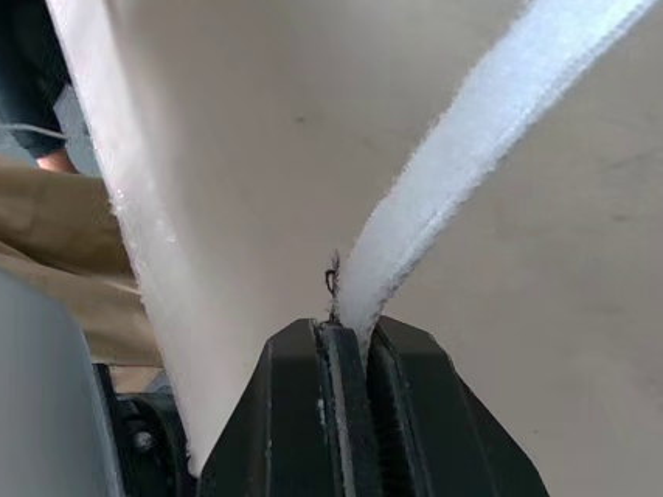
1. What's the difference between how far the surface at <76, 72> is and how far the surface at <634, 201> is from the camera?
[A] 29.8 centimeters
[B] 84.6 centimeters
[C] 50.2 centimeters
[D] 17.7 centimeters
[D] 17.7 centimeters
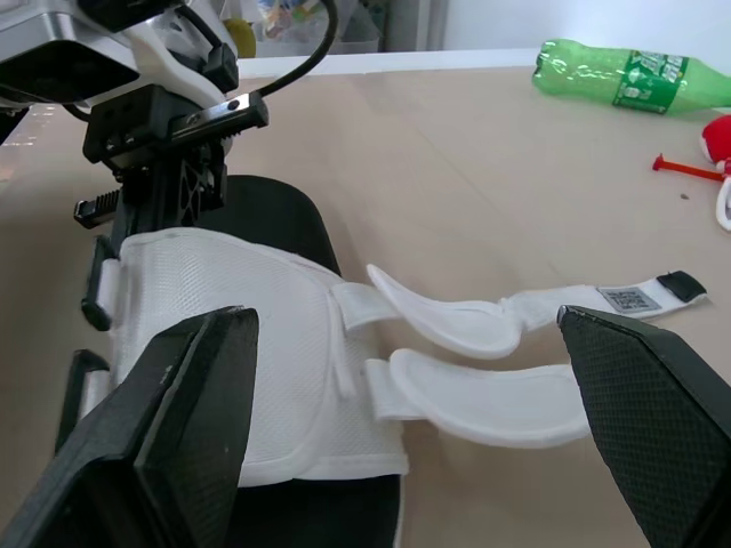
2. What's the difference between how far the surface at <430, 272> is and how far the surface at <230, 327> is from the camera?
[A] 27.8 centimeters
[B] 19.4 centimeters
[B] 19.4 centimeters
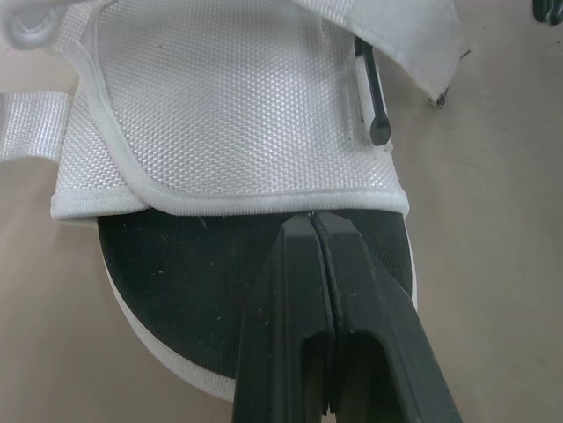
3. What's the difference between how far the surface at <5, 193> is and how far the surface at <454, 273> is from the camera?
[A] 4.6 centimeters
[B] 8.2 centimeters
[C] 2.5 centimeters
[A] 4.6 centimeters
